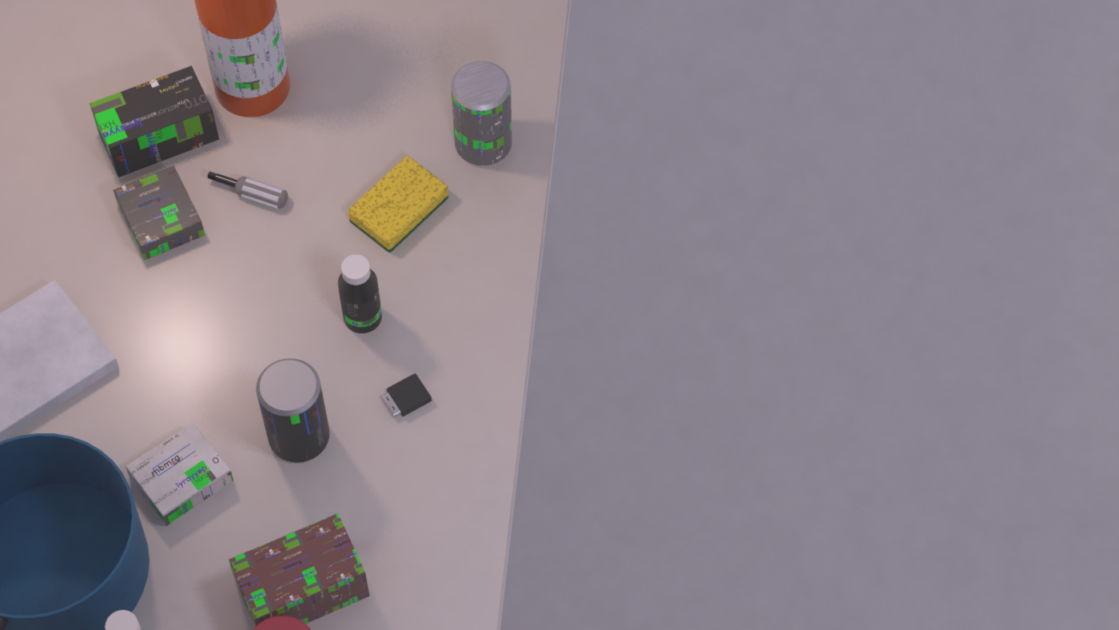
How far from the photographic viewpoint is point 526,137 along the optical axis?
2.627m

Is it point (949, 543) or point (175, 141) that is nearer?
point (175, 141)

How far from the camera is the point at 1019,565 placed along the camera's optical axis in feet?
10.942

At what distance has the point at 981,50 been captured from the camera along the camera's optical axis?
12.374 ft

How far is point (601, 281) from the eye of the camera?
3.559 metres

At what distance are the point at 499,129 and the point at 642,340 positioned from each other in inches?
39.75

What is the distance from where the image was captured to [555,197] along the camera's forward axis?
3631 millimetres

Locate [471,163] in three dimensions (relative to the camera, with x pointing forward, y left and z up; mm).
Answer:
(2604, 101, 173)

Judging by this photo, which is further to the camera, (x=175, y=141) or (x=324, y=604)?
(x=175, y=141)

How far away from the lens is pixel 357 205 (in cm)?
255.4

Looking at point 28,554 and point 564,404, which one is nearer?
point 28,554

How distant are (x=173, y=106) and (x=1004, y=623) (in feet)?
4.806

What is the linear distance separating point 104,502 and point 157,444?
86mm

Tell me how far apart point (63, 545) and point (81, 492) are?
0.202 feet

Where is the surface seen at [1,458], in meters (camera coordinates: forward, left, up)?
(2.332, 0.571, -0.147)

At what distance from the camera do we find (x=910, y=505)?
11.088ft

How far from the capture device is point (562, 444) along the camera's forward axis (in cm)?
342.4
